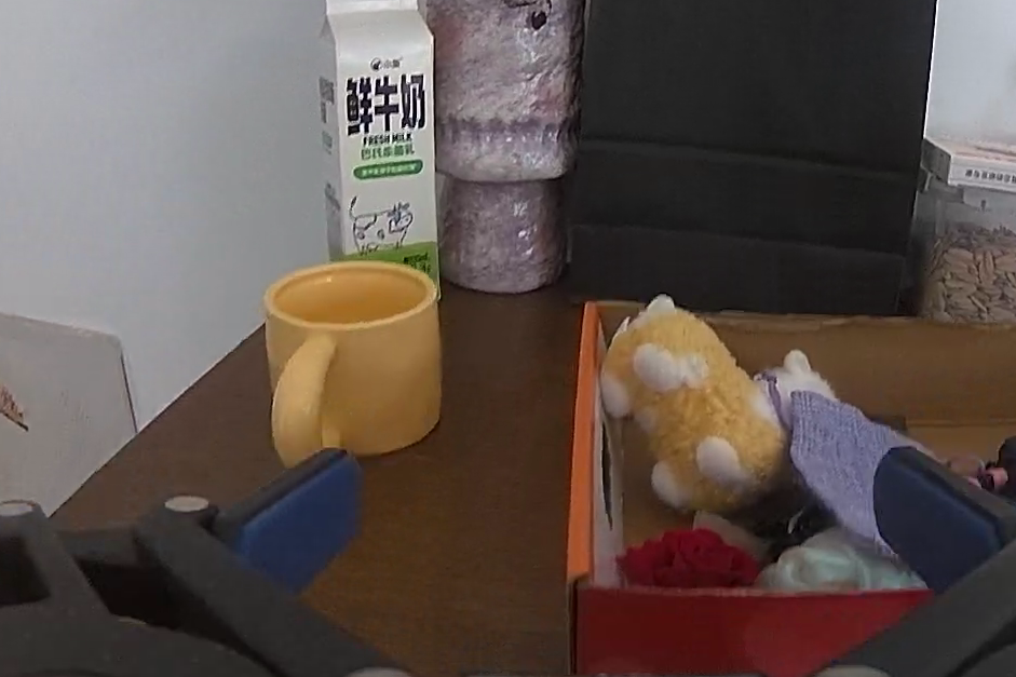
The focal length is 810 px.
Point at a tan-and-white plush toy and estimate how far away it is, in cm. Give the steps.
Location: (716, 433)
Endpoints: (607, 350), (786, 460)
Span in the image = sqrt((786 - 607)^2 + (460 - 350)^2) = 210 px
Actual span: about 9.5 cm
Depth = focal length * actual span / span in the image = 810 * 9.5 / 210 = 36.6 cm
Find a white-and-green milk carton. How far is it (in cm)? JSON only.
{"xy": [374, 68], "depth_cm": 53.2}
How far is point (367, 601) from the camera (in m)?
0.298
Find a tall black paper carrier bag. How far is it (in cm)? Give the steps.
Location: (758, 29)
Endpoints: (587, 23), (929, 62)
Span in the image = sqrt((929 - 587)^2 + (62 - 23)^2) = 344 px
Actual span: about 25.1 cm
Depth = focal length * actual span / span in the image = 810 * 25.1 / 344 = 59.1 cm
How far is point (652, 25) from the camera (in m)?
0.569
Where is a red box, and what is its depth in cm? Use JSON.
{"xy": [961, 384], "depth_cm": 45.3}
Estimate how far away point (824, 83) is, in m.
0.563
